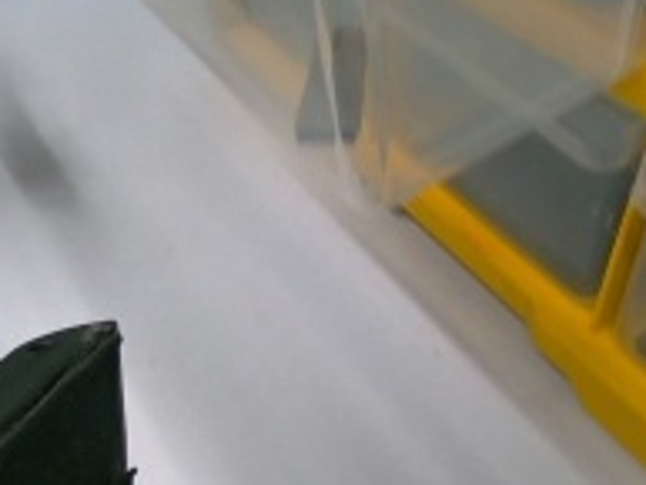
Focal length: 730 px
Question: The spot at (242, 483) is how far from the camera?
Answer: The spot at (242, 483) is at a depth of 9.2in.

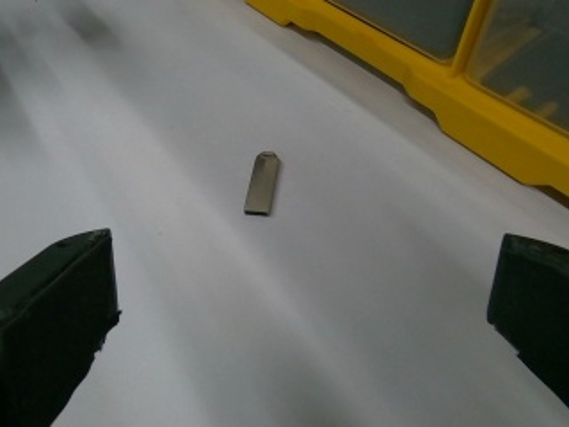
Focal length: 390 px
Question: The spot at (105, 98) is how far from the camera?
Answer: The spot at (105, 98) is at a depth of 9.8in.

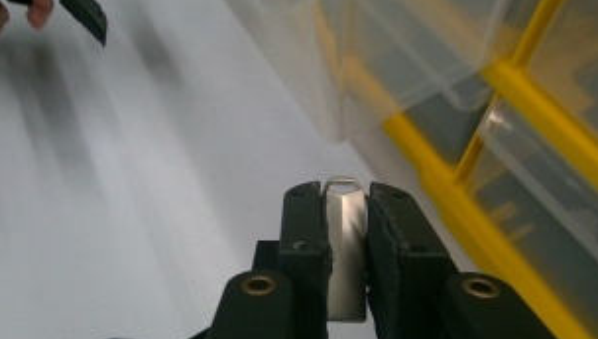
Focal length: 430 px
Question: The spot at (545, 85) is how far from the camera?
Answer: The spot at (545, 85) is at a depth of 6.6in.

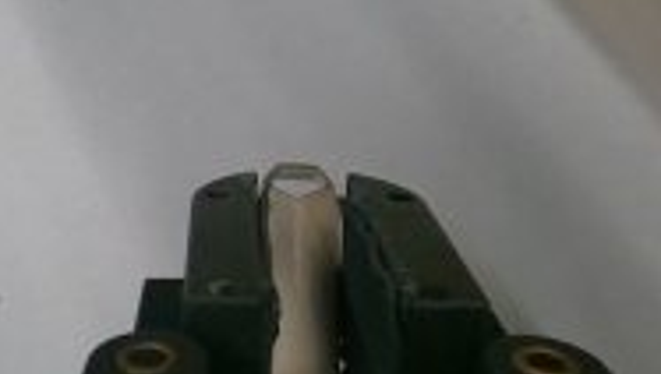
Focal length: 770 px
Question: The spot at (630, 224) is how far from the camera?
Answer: The spot at (630, 224) is at a depth of 6.3in.

